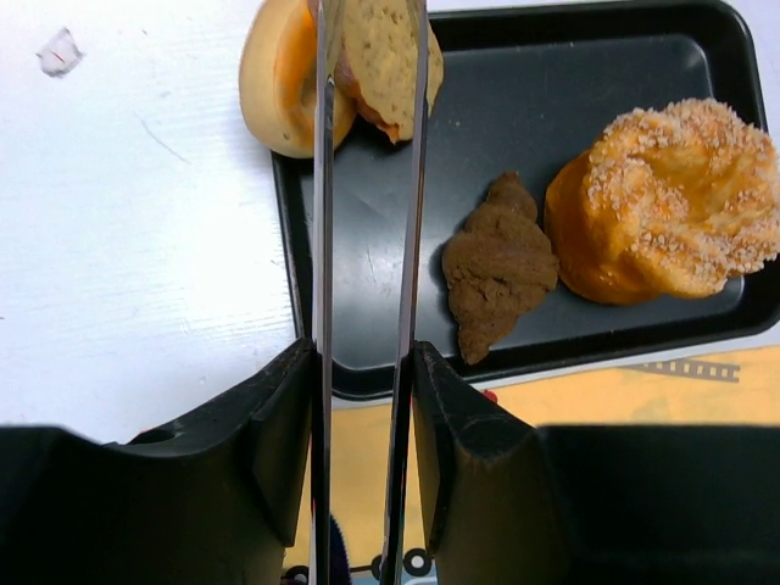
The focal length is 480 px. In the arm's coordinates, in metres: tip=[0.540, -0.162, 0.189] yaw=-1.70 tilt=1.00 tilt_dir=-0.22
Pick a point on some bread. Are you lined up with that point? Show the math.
Bread: pixel (388, 55)
Spot straight below the gripper: (339, 349)
Gap right in the image ≈ 0.022 m
Gap up in the image ≈ 0.165 m
Image right, in the arm's axes = (cos(yaw), sin(yaw)) = (cos(-1.70), sin(-1.70)) = (-0.129, -0.992)
Image up, in the arm's axes = (-sin(yaw), cos(yaw)) = (0.992, -0.129)
Move = gap right × image right + gap up × image up = 0.022 × (-0.129, -0.992) + 0.165 × (0.992, -0.129) = (0.161, -0.043) m
Target = tip + move = (0.540, -0.162) + (0.161, -0.043) = (0.701, -0.205) m
Distance to move = √(0.161² + (-0.043)²) = 0.167 m
Lined up (within 0.02 m)? 0.167 ≥ 0.02, so no
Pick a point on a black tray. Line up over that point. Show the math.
Black tray: pixel (366, 244)
Spot straight below the gripper: (339, 349)
Gap right in the image ≈ 0.017 m
Gap up in the image ≈ 0.071 m
Image right, in the arm's axes = (cos(yaw), sin(yaw)) = (cos(-1.70), sin(-1.70)) = (-0.129, -0.992)
Image up, in the arm's axes = (-sin(yaw), cos(yaw)) = (0.992, -0.129)
Move = gap right × image right + gap up × image up = 0.017 × (-0.129, -0.992) + 0.071 × (0.992, -0.129) = (0.068, -0.026) m
Target = tip + move = (0.540, -0.162) + (0.068, -0.026) = (0.608, -0.188) m
Distance to move = √(0.068² + (-0.026)²) = 0.073 m
Lined up already (within 0.02 m)? 0.073 ≥ 0.02, so no
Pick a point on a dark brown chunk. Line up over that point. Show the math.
Dark brown chunk: pixel (497, 262)
Spot straight below the gripper: (339, 349)
Gap right in the image ≈ 0.089 m
Gap up in the image ≈ 0.051 m
Image right, in the arm's axes = (cos(yaw), sin(yaw)) = (cos(-1.70), sin(-1.70)) = (-0.129, -0.992)
Image up, in the arm's axes = (-sin(yaw), cos(yaw)) = (0.992, -0.129)
Move = gap right × image right + gap up × image up = 0.089 × (-0.129, -0.992) + 0.051 × (0.992, -0.129) = (0.039, -0.095) m
Target = tip + move = (0.540, -0.162) + (0.039, -0.095) = (0.579, -0.257) m
Distance to move = √(0.039² + (-0.095)²) = 0.103 m
Lined up already (within 0.02 m)? 0.103 ≥ 0.02, so no
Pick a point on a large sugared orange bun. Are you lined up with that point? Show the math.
Large sugared orange bun: pixel (670, 201)
Spot straight below the gripper: (339, 349)
Gap right in the image ≈ 0.203 m
Gap up in the image ≈ 0.093 m
Image right, in the arm's axes = (cos(yaw), sin(yaw)) = (cos(-1.70), sin(-1.70)) = (-0.129, -0.992)
Image up, in the arm's axes = (-sin(yaw), cos(yaw)) = (0.992, -0.129)
Move = gap right × image right + gap up × image up = 0.203 × (-0.129, -0.992) + 0.093 × (0.992, -0.129) = (0.066, -0.213) m
Target = tip + move = (0.540, -0.162) + (0.066, -0.213) = (0.606, -0.375) m
Distance to move = √(0.066² + (-0.213)²) = 0.223 m
Lined up (within 0.02 m)? 0.223 ≥ 0.02, so no
